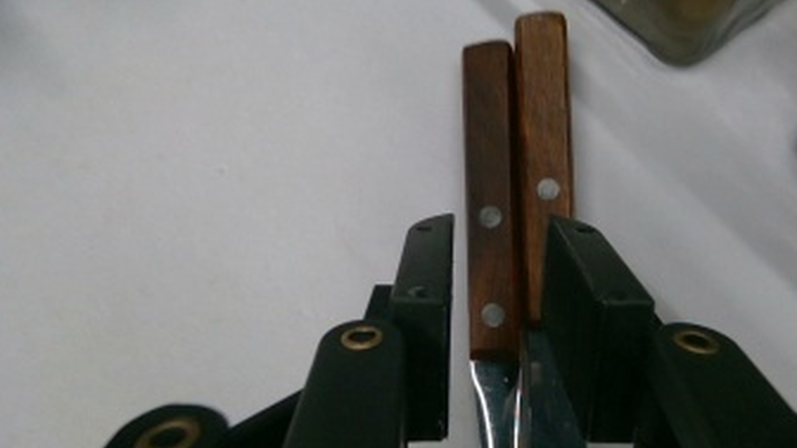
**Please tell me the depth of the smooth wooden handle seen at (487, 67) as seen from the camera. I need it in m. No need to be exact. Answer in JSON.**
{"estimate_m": 0.16}

